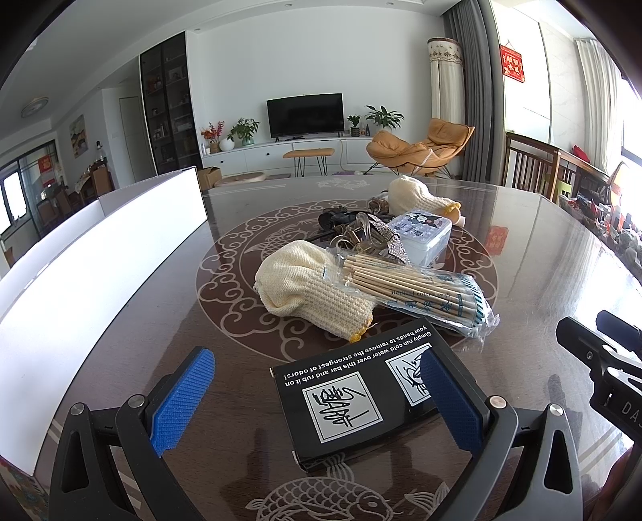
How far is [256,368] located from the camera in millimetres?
163

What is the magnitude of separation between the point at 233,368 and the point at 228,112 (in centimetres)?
332.8

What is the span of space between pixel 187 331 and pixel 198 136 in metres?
3.31

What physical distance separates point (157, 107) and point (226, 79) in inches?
43.26

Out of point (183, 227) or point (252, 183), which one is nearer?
point (183, 227)

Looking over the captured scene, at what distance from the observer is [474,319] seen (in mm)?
155

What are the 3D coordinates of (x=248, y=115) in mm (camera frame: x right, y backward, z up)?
(-807, -2499, 2017)

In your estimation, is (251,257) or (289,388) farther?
(251,257)

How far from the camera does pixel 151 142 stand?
2616mm

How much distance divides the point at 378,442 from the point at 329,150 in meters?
2.57

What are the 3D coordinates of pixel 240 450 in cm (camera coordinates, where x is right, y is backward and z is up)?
(-4.3, -11.5, -10.0)

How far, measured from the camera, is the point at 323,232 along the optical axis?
0.32m

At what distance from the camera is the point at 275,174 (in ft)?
8.78

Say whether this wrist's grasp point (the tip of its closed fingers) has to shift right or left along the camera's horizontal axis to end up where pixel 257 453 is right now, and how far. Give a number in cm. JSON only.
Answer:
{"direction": "left", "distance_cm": 3.2}

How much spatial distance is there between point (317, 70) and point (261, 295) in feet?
10.13

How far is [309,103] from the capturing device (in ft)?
7.67

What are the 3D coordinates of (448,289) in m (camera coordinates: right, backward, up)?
(0.100, -0.165, -0.008)

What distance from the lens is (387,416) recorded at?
0.10 metres

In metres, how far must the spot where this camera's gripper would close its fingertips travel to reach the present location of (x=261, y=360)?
0.06

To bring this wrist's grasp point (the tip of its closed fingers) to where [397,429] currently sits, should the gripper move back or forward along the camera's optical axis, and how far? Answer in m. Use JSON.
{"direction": "back", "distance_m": 0.035}

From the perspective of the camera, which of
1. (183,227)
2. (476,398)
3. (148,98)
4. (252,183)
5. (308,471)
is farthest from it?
(148,98)

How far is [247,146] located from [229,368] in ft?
10.07

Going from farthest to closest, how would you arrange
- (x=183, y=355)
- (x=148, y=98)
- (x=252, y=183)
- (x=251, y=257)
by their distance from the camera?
(x=148, y=98) > (x=252, y=183) > (x=251, y=257) > (x=183, y=355)

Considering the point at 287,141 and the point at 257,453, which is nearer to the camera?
the point at 257,453

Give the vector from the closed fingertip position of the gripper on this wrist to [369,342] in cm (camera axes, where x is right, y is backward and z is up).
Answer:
(3.2, -0.6, -0.2)

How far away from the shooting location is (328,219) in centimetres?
30.5

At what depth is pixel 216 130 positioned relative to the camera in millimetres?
2602
